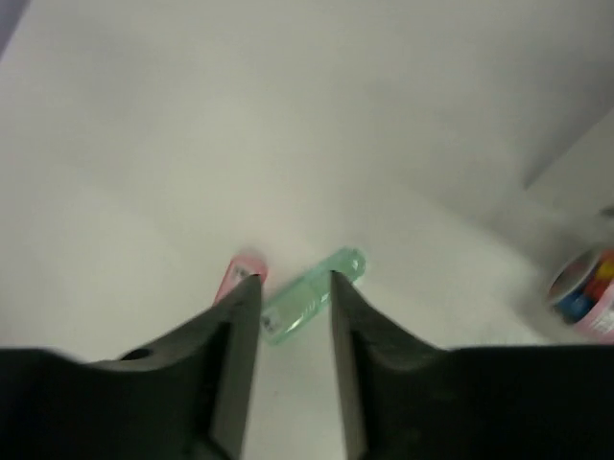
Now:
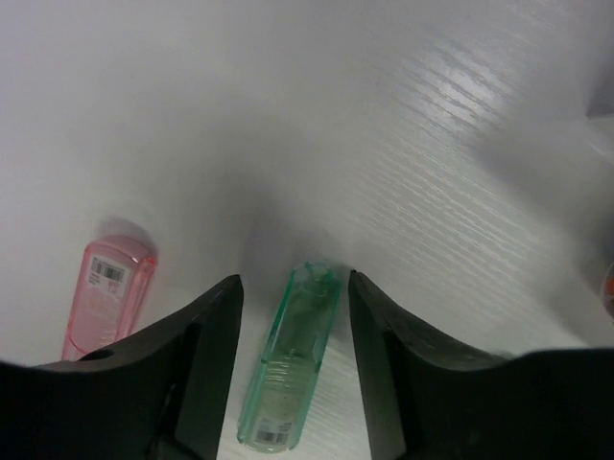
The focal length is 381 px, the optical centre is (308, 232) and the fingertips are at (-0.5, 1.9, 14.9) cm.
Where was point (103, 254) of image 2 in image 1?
[241, 262]
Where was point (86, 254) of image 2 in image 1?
[232, 262]
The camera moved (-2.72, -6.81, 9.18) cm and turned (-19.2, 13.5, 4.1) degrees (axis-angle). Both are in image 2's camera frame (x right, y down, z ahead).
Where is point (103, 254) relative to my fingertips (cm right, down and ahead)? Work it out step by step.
Match in image 1: (241, 262)
Lens distortion: small
Corrected for the turn = (241, 262) rotated by (19.2, -13.5, -4.1) degrees = (136, 138)
Disparity in y = 138 - 254 = -116 px
Pixels from centre = 138 - 232 = -94 px
Depth = (focal length × move down - pixels from centre × move ahead) / disparity = (381 × (-6.81) - (-94) × 9.18) / (-116) = (-2594.61 - (-862.92)) / (-116) = -1731.69 / (-116) = 14.9 cm
Right of the camera = (x - centre x) × depth / focal length = (103 - 308) × 14.9 / 381 = -8.0 cm
Down from the camera = (y - centre y) × depth / focal length = (254 - 232) × 14.9 / 381 = 0.9 cm
Offset = (right, down, depth) - fingertips = (-8.0, 0.9, 14.9) - (-0.5, 1.9, 14.9) = (-7.5, -1.0, 0.0) cm
Between the fingers? no
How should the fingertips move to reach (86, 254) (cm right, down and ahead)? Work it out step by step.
Match in image 1: (232, 262)
Lens distortion: small
Corrected for the turn = (232, 262) rotated by (19.2, -13.5, -4.1) degrees = (125, 138)
Disparity in y = 138 - 254 = -116 px
Pixels from centre = 138 - 232 = -94 px
Depth = (focal length × move down - pixels from centre × move ahead) / disparity = (381 × (-6.81) - (-94) × 9.18) / (-116) = (-2594.61 - (-862.92)) / (-116) = -1731.69 / (-116) = 14.9 cm
Right of the camera = (x - centre x) × depth / focal length = (86 - 308) × 14.9 / 381 = -8.7 cm
Down from the camera = (y - centre y) × depth / focal length = (254 - 232) × 14.9 / 381 = 0.9 cm
Offset = (right, down, depth) - fingertips = (-8.7, 0.9, 14.9) - (-0.5, 1.9, 14.9) = (-8.2, -1.0, 0.0) cm
Between the fingers? no
